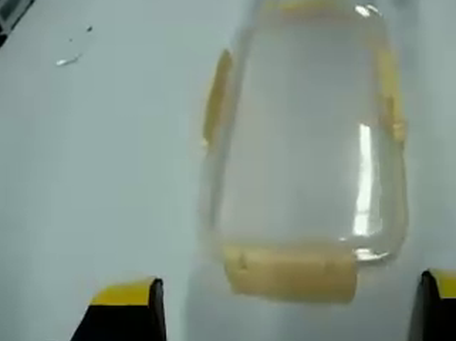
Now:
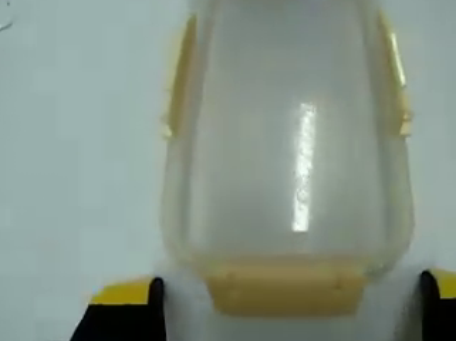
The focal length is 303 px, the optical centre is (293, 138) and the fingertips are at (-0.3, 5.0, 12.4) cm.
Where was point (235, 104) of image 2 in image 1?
[264, 119]
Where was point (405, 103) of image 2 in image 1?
[398, 112]
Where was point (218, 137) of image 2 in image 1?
[246, 146]
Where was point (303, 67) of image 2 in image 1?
[321, 87]
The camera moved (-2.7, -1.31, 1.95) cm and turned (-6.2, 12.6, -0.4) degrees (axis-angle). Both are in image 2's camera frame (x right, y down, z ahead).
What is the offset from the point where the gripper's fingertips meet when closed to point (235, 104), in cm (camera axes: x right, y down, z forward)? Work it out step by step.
Match in image 1: (264, 119)
Lens distortion: small
Corrected for the turn = (264, 119) rotated by (6.2, -12.6, 0.4) degrees = (193, 83)
Disparity in x = 193 - 235 = -42 px
Pixels from centre = 193 - 293 = -100 px
Depth = (focal length × move right - pixels from centre × move ahead) / disparity = (303 × (-2.7) - (-100) × 1.95) / (-42) = (-818.1 - (-195)) / (-42) = -623.1 / (-42) = 14.8 cm
Right of the camera = (x - centre x) × depth / focal length = (235 - 293) × 14.8 / 303 = -2.8 cm
Down from the camera = (y - centre y) × depth / focal length = (104 - 138) × 14.8 / 303 = -1.7 cm
From the fingertips = (right, down, depth) - fingertips = (-2.8, -1.7, 14.8) - (-0.3, 5.0, 12.4) = (-2.5, -6.7, 2.4) cm
Would the fingertips close on that exact spot? no
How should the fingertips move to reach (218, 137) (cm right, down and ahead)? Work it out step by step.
Match in image 1: (246, 146)
Lens distortion: small
Corrected for the turn = (246, 146) rotated by (6.2, -12.6, 0.4) degrees = (174, 112)
Disparity in x = 174 - 218 = -44 px
Pixels from centre = 174 - 293 = -119 px
Depth = (focal length × move right - pixels from centre × move ahead) / disparity = (303 × (-2.7) - (-119) × 1.95) / (-44) = (-818.1 - (-232.05)) / (-44) = -586.05 / (-44) = 13.3 cm
Right of the camera = (x - centre x) × depth / focal length = (218 - 293) × 13.3 / 303 = -3.3 cm
Down from the camera = (y - centre y) × depth / focal length = (137 - 138) × 13.3 / 303 = 0.0 cm
From the fingertips = (right, down, depth) - fingertips = (-3.3, 0.0, 13.3) - (-0.3, 5.0, 12.4) = (-3.0, -5.0, 0.9) cm
Would the fingertips close on that exact spot? no
